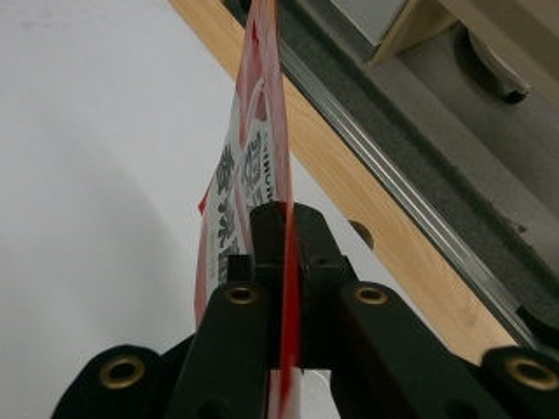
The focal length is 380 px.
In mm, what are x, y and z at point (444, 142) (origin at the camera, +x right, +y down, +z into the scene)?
(603, -247, 1444)

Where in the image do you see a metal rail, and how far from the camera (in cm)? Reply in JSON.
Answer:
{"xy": [395, 175], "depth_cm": 130.2}

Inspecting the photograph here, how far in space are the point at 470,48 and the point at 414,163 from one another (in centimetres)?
78.1

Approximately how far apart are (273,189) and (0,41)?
46.5 centimetres

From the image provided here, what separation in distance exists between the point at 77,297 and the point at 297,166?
0.874 feet

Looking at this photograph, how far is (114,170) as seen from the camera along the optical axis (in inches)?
14.79

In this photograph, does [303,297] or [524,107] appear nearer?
[303,297]

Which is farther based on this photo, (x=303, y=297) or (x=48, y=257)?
(x=48, y=257)

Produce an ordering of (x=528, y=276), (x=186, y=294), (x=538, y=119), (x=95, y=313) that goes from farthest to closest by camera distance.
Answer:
1. (x=538, y=119)
2. (x=528, y=276)
3. (x=186, y=294)
4. (x=95, y=313)

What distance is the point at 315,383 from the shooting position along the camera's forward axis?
344 millimetres

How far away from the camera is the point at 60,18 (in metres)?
0.44

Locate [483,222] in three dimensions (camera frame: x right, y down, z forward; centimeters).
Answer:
(67.9, 4.4, 132.6)

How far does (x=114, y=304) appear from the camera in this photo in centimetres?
32.2

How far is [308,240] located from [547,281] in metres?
1.49

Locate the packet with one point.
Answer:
(254,138)

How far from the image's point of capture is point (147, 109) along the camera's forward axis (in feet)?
1.38

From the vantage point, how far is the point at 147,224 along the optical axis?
1.187ft

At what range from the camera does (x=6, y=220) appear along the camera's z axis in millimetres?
323

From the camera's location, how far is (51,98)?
1.275ft
